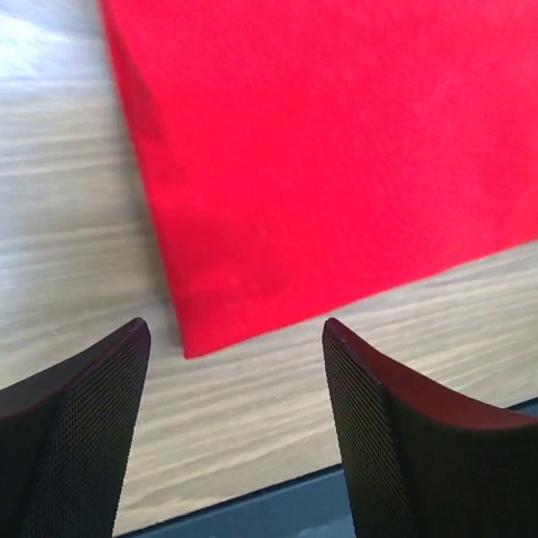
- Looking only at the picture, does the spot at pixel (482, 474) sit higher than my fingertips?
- no
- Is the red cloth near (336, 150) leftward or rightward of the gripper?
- right
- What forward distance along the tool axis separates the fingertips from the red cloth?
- about 3.4 inches
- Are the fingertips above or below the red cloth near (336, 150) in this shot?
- below
